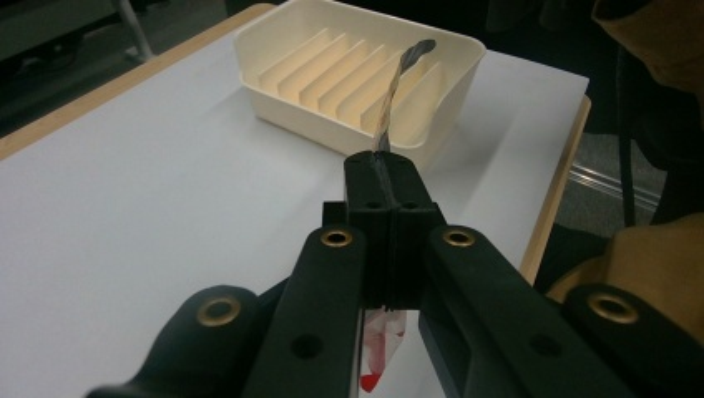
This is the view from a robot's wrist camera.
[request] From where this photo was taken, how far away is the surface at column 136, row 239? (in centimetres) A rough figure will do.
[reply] 32 centimetres
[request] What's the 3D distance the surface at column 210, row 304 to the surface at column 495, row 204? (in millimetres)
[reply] 323 millimetres
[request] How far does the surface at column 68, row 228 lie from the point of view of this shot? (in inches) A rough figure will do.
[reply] 13 inches
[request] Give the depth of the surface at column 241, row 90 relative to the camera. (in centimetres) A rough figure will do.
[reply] 47 centimetres
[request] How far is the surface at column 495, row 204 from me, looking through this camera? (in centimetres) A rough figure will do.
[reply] 34 centimetres
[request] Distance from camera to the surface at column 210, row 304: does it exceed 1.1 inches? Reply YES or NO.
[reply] YES
